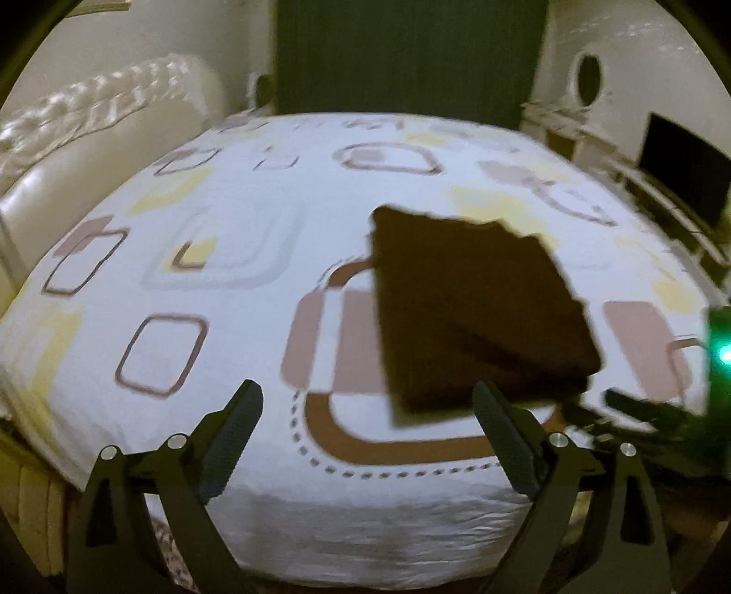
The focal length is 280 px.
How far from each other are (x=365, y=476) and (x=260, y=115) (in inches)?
76.27

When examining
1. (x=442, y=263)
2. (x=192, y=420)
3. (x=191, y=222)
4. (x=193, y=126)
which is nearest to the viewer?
(x=192, y=420)

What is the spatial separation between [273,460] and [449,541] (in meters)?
0.135

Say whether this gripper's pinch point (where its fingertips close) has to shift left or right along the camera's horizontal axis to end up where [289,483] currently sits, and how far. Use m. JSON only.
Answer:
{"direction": "left", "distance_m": 0.053}

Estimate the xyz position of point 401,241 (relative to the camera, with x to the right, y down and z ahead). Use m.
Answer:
(0.035, -0.068, 0.287)

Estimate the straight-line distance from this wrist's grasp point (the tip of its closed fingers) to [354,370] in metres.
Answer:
0.094

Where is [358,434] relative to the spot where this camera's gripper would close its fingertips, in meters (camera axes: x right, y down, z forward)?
(-0.007, 0.056, 0.054)

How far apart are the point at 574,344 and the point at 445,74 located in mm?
2912

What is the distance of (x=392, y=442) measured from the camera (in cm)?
18.1

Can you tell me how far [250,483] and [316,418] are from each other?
7.1 cm

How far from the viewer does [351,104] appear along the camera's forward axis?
2.192m

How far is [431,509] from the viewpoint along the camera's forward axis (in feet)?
0.479

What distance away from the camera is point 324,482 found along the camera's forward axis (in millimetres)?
158

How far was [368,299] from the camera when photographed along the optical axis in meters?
0.279

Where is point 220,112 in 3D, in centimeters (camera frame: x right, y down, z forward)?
(-86.4, -113.0, 116.7)

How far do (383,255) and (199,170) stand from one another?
0.671 metres

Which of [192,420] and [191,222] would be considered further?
[191,222]

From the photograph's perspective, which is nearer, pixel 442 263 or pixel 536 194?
pixel 442 263

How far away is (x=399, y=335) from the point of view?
215 mm

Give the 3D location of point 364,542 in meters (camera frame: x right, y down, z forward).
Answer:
(-0.003, 0.150, 0.131)

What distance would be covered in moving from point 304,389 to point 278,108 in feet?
9.563

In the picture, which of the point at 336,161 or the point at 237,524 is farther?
the point at 336,161

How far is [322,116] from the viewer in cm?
116.7

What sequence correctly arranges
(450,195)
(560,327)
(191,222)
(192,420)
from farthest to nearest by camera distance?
1. (450,195)
2. (191,222)
3. (560,327)
4. (192,420)

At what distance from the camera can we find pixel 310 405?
199 millimetres

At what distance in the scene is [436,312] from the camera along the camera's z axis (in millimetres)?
219

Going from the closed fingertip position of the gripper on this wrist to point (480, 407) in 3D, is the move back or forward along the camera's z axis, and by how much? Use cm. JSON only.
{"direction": "back", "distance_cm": 2.8}
